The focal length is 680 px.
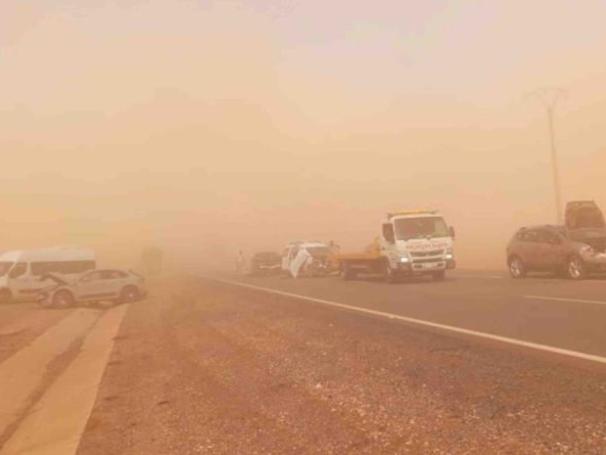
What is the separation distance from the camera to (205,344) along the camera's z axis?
1411 cm

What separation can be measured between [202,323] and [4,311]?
1452cm

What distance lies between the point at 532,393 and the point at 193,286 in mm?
33629

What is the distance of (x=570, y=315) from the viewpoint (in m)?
13.7

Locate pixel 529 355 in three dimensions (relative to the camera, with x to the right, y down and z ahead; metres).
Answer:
(3.19, 1.80, 9.82)

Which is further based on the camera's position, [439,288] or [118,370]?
[439,288]

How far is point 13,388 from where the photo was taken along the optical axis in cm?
1178

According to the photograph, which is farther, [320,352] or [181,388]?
[320,352]

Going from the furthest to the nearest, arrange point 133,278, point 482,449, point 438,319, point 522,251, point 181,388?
1. point 133,278
2. point 522,251
3. point 438,319
4. point 181,388
5. point 482,449

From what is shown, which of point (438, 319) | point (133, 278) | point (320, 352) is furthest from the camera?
point (133, 278)

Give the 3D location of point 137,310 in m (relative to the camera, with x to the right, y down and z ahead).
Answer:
(-6.33, 3.17, 25.82)

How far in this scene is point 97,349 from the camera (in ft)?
52.5

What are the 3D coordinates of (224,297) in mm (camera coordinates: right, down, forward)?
(-3181, 2809, 27440)

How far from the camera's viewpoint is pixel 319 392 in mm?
8479

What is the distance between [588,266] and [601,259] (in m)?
0.47

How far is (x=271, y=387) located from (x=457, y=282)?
700 inches

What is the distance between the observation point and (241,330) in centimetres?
1574

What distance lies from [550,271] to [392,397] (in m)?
19.5

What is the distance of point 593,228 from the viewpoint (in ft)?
82.2

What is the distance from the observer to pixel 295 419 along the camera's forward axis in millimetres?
7261

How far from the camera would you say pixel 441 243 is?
27.1 m

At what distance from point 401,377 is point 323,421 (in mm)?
2055
